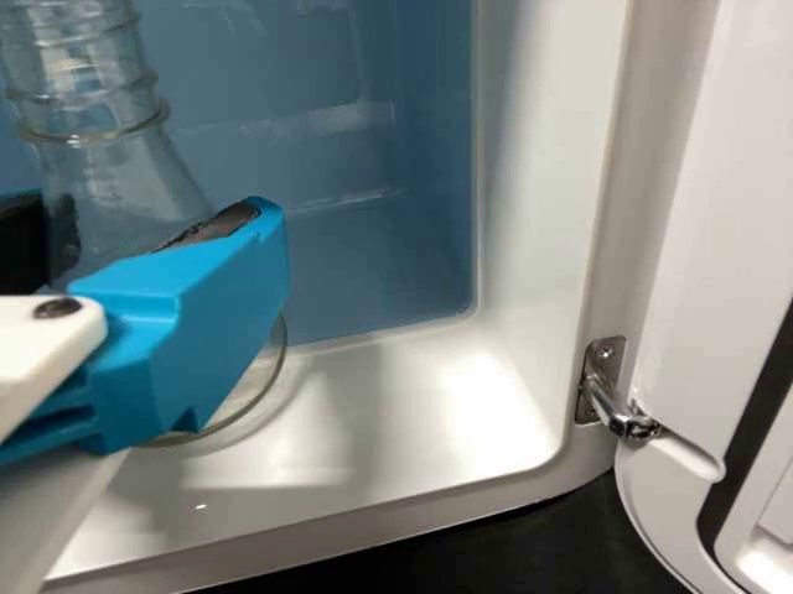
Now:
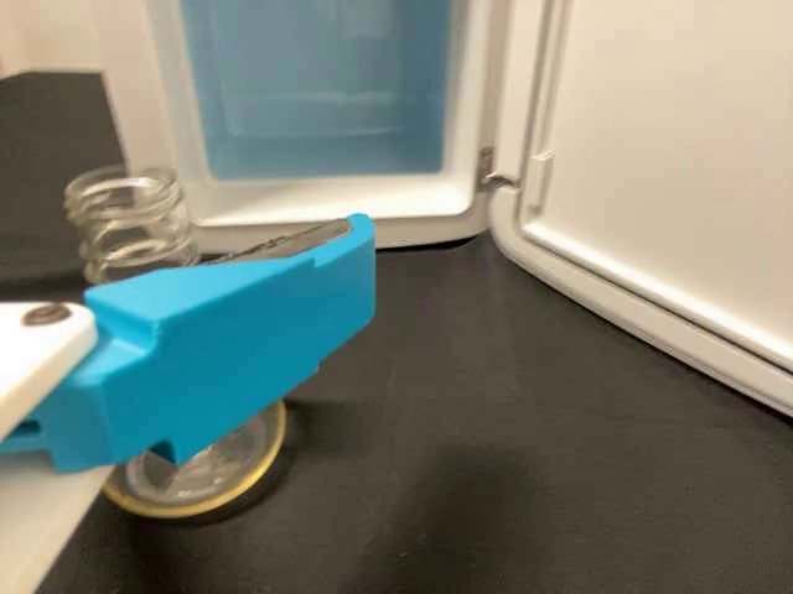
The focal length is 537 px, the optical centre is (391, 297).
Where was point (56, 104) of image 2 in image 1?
out of view
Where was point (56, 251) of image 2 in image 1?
out of view
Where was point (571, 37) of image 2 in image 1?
out of view
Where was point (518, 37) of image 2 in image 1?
[736, 89]
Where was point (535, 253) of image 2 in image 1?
out of view
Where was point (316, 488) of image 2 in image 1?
out of view
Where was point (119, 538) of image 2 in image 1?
out of view
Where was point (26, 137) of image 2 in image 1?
out of view
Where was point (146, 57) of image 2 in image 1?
out of view
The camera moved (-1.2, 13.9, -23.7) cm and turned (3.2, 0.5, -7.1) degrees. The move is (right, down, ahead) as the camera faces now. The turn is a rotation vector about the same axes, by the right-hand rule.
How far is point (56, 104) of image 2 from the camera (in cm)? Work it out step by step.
Same point in image 1: out of view, so can't triangulate
Depth by eye ≈ 86.5 cm
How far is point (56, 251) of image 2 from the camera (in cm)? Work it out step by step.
Same point in image 1: out of view, so can't triangulate
Depth by eye ≈ 43.9 cm
